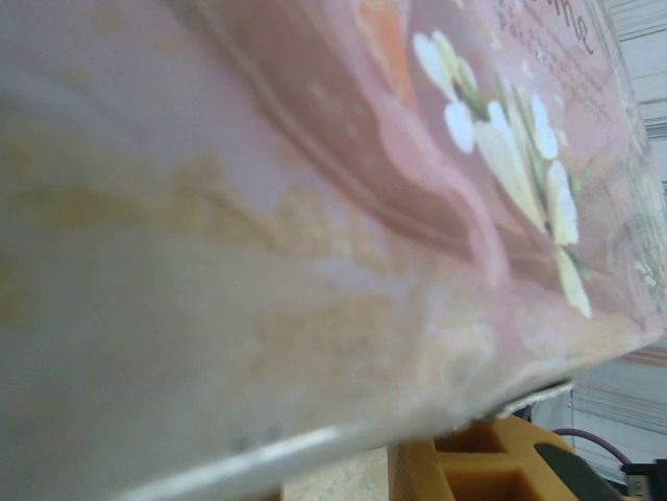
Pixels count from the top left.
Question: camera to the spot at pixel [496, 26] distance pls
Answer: Close to 10 cm.

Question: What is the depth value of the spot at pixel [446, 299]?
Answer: Its depth is about 7 cm.

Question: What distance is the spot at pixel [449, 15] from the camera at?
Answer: About 9 cm from the camera.

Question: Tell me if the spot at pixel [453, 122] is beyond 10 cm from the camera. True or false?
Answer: False

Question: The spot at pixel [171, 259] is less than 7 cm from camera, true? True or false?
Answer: True

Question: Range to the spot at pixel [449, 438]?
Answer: 7 cm, roughly.

